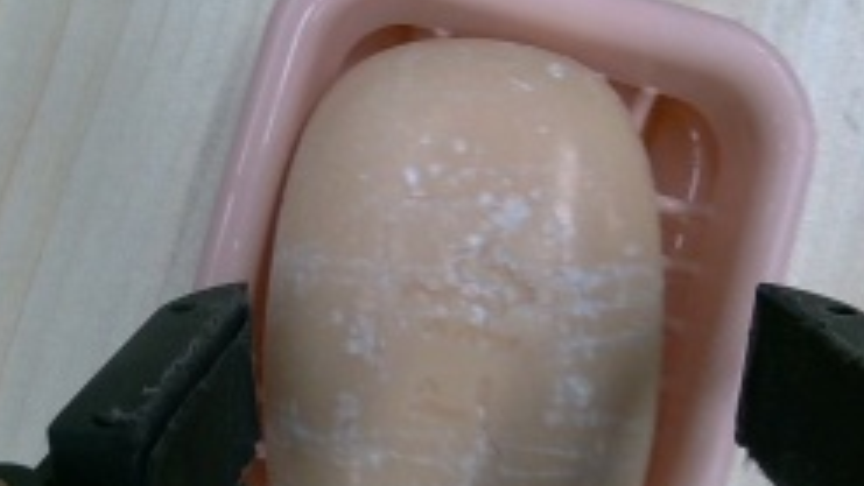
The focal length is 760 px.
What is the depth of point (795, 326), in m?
0.087
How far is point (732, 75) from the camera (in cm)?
11.7
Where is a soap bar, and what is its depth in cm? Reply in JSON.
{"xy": [463, 309], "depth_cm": 8.4}
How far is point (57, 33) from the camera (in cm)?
14.3
